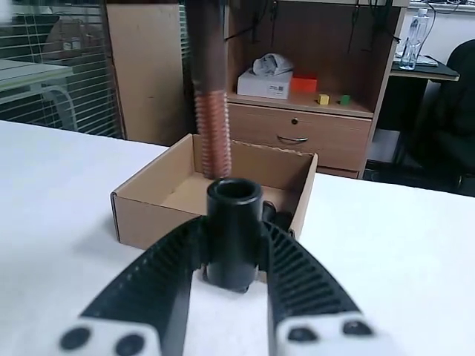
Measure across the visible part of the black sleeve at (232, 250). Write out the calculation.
Real size ≈ 4.6 cm
Endpoints: (230, 290), (237, 178)
Size in pixels = √((237 - 230)² + (290 - 178)²) = 112 px
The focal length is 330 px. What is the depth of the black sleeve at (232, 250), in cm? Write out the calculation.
Distance = focal length · real size / size in pixels = 330 · 4.6 / 112 = 13.6 cm
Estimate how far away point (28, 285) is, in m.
0.289
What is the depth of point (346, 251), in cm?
35.4
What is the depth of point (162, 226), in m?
0.315
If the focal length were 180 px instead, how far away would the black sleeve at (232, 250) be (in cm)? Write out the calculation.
Distance = focal length · real size / size in pixels = 180 · 4.6 / 112 = 7.4 cm
